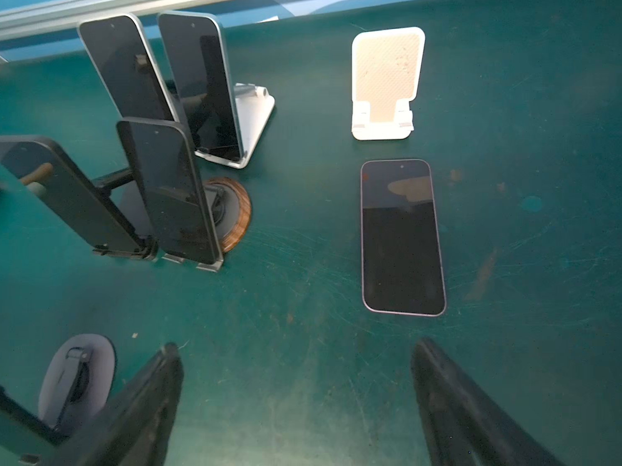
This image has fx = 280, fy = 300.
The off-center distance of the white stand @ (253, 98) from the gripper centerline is 44 mm to the left.
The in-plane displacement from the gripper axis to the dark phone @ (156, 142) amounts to 106 mm to the left and 23 mm up.
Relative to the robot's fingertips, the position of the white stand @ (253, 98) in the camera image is higher.
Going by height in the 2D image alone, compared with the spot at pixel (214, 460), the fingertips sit higher.
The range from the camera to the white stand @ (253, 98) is 378 mm.
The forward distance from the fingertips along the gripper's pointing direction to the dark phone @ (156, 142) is 162 mm.
